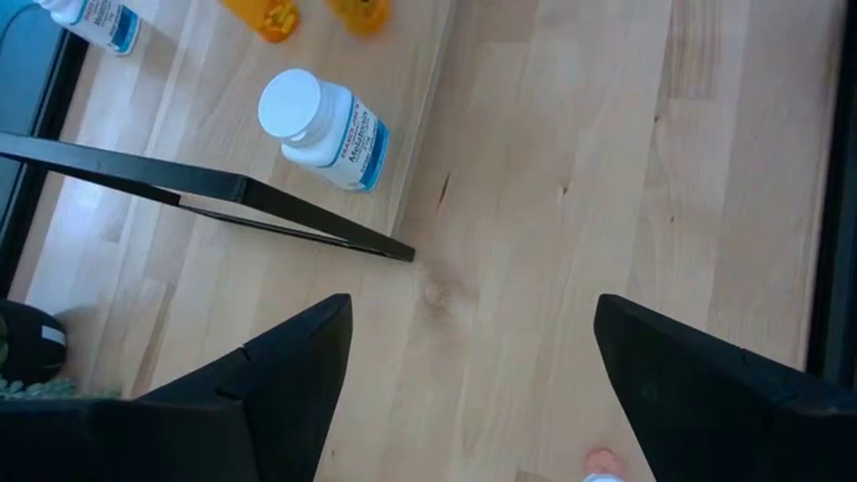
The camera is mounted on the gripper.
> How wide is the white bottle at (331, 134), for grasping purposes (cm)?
The white bottle at (331, 134): about 5.1 centimetres.
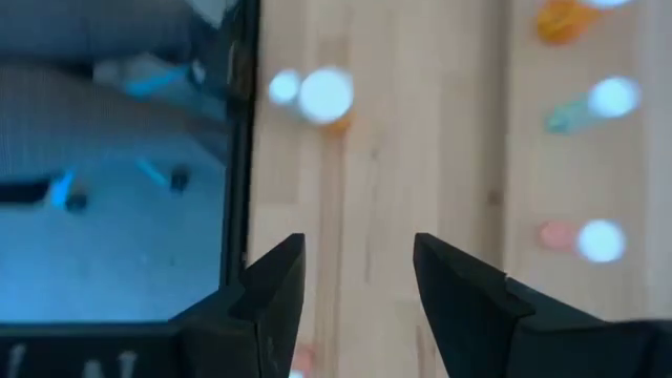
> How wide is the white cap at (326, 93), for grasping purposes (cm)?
The white cap at (326, 93): about 4.6 centimetres.
